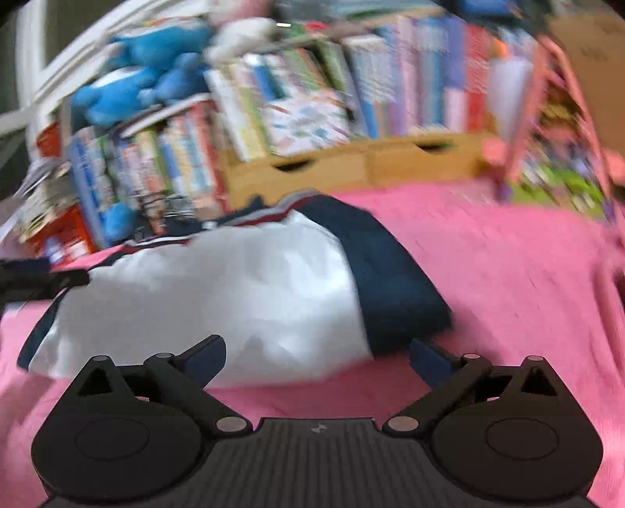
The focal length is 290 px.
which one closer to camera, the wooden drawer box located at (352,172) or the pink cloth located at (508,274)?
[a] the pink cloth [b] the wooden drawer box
[a] the pink cloth
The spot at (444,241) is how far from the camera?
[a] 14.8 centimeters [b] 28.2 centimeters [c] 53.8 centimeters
[b] 28.2 centimeters
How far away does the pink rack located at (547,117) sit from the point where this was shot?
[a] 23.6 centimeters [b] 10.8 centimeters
[a] 23.6 centimeters
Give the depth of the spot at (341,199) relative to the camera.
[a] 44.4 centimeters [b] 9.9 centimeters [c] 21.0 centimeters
[a] 44.4 centimeters
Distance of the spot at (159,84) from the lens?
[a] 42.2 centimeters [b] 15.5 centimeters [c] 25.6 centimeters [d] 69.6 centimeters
[a] 42.2 centimeters
